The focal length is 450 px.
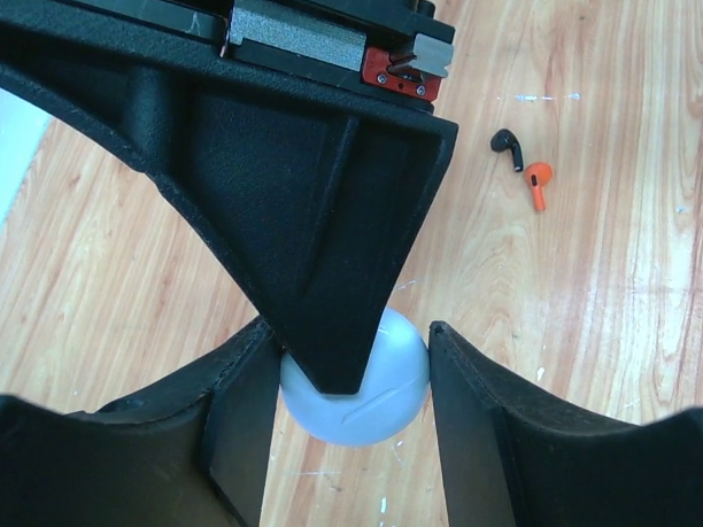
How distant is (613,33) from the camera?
30.8cm

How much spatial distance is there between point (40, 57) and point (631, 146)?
0.311 meters

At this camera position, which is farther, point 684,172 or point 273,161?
point 684,172

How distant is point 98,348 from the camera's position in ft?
1.299

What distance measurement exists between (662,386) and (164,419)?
0.267m

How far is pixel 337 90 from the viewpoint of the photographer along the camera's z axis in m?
0.089

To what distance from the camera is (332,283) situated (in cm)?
11.4

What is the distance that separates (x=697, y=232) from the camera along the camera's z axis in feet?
0.834

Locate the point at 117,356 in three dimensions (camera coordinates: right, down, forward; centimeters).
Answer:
(-20.1, 8.0, 38.5)

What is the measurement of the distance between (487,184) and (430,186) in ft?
0.728

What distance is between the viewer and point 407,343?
0.135 m

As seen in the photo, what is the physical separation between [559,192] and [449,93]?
11.5cm

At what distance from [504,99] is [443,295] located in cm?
15.1

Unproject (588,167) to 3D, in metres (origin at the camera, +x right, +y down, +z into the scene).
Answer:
(0.154, -0.063, 0.288)

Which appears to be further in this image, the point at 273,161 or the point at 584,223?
the point at 584,223

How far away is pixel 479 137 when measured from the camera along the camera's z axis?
1.056 feet

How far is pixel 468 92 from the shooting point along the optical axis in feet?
1.102

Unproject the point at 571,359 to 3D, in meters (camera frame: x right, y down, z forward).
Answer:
(0.129, 0.056, 0.259)

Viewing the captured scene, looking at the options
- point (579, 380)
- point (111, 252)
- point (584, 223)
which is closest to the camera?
point (579, 380)

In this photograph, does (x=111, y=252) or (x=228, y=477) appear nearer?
(x=228, y=477)

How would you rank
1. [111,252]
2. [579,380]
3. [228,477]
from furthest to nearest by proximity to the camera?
1. [111,252]
2. [579,380]
3. [228,477]

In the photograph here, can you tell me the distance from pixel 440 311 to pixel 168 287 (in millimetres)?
235

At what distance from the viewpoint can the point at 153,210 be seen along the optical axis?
1.381ft
